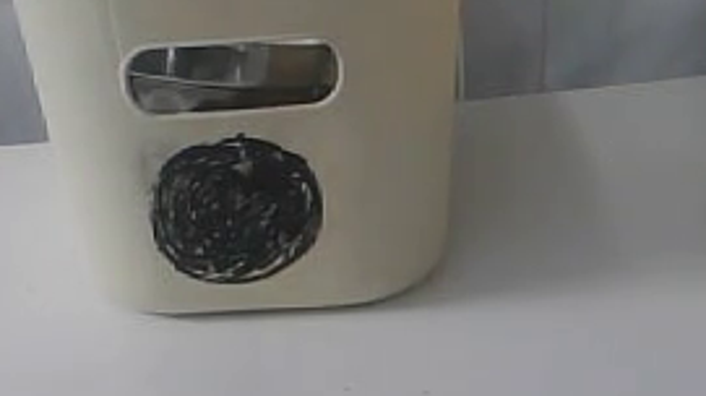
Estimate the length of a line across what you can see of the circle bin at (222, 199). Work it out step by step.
Real size ≈ 15.7 cm
Edges: (37, 85), (456, 58)
Apparent size = √((456 − 37)² + (85 − 58)²) = 420 px
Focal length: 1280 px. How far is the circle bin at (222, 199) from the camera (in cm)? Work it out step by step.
Depth = focal length × real size / apparent size = 1280 × 15.7 / 420 = 47.8 cm
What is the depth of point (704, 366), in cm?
46.7
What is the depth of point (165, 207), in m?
0.497
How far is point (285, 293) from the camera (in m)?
0.520
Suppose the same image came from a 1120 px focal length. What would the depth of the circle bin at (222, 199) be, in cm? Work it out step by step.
Depth = focal length × real size / apparent size = 1120 × 15.7 / 420 = 41.9 cm
